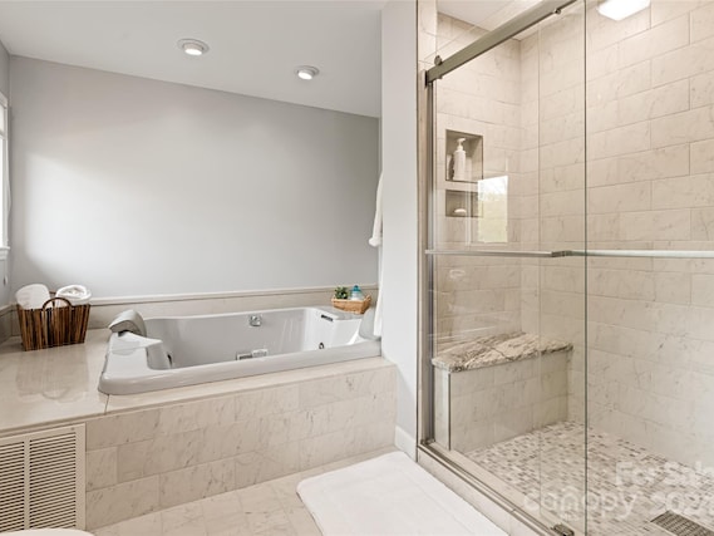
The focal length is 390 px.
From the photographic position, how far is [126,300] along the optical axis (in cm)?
279

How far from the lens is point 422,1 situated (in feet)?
6.08

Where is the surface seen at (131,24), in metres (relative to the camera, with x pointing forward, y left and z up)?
(2.16, 1.27, 1.36)

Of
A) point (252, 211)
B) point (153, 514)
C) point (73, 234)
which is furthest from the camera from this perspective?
point (252, 211)

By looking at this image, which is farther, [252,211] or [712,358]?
[252,211]

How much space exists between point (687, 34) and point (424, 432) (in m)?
2.12

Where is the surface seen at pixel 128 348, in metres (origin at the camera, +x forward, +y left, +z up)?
(2.03, 1.21, -0.42)

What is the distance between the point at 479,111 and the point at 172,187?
2243mm

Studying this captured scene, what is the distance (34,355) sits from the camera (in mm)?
2145

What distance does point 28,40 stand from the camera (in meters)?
2.31

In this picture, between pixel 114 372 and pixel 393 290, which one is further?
pixel 393 290

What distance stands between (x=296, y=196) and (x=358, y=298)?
104cm

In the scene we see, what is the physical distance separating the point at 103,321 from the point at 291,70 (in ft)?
7.28

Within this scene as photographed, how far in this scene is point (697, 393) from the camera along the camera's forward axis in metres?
1.83

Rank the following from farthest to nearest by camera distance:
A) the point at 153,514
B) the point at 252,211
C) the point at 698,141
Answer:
1. the point at 252,211
2. the point at 698,141
3. the point at 153,514

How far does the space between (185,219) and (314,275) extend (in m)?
1.17

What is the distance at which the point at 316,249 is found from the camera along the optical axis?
11.6ft

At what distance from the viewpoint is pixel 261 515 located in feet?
4.87

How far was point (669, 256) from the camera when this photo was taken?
6.05 feet

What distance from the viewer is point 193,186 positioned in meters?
3.00

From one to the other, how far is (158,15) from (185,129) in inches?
37.5

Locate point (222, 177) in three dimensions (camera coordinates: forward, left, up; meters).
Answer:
(3.11, 1.08, 0.72)

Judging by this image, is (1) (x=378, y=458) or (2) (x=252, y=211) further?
(2) (x=252, y=211)
